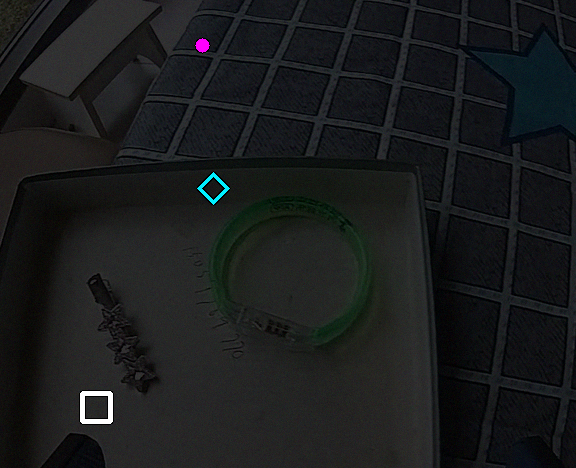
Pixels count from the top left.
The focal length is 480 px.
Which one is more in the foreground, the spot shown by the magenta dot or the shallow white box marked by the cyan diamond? The shallow white box marked by the cyan diamond.
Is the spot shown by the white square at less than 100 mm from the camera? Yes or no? No.
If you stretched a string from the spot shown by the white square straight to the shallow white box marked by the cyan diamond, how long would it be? 127 mm.
